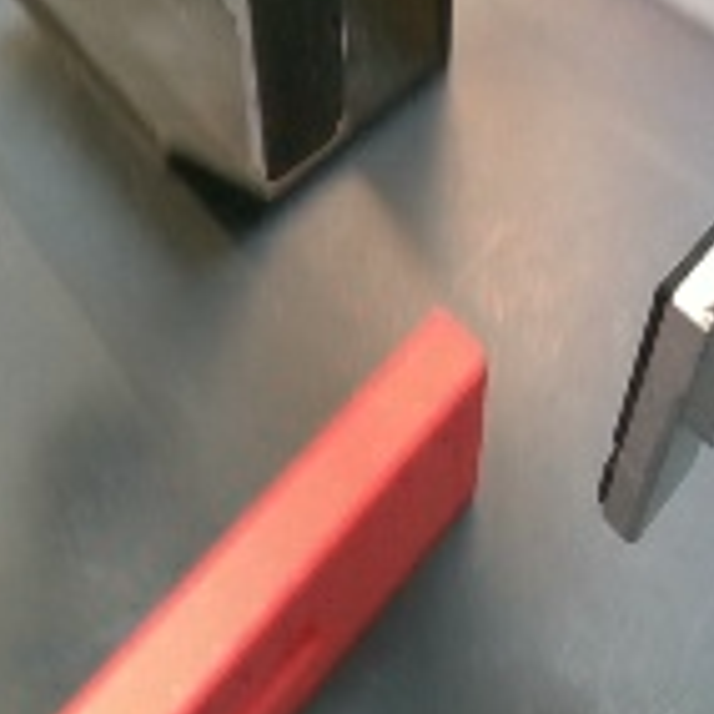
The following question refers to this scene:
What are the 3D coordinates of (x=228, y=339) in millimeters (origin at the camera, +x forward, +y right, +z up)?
(222, -35, 3)

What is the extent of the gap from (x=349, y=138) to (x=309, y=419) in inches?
3.08

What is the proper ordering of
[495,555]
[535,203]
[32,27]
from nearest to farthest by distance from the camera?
[495,555]
[535,203]
[32,27]

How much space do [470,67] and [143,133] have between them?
0.378ft

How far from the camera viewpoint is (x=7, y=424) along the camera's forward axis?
0.213 meters

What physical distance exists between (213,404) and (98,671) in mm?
59

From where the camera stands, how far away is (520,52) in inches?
10.75

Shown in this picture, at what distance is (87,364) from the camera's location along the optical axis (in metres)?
0.221

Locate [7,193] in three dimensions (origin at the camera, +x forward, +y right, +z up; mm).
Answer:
(255, -109, 38)

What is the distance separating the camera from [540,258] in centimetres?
22.9

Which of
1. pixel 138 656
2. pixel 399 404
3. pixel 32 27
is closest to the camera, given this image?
pixel 138 656

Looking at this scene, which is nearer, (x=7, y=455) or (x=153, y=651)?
(x=153, y=651)

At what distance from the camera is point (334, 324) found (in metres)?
0.223

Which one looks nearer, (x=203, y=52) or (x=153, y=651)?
(x=153, y=651)

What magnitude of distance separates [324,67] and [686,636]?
0.125 m

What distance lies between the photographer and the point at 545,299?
0.222 meters

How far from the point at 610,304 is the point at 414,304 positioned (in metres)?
0.055

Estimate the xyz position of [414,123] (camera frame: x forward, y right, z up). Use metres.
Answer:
(0.259, 0.019, 0.056)

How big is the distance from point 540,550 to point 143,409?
107 millimetres

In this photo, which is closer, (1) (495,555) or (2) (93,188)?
(1) (495,555)

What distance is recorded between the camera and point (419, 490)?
0.546ft

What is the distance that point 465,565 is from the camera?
0.607ft

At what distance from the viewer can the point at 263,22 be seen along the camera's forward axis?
6.16 inches
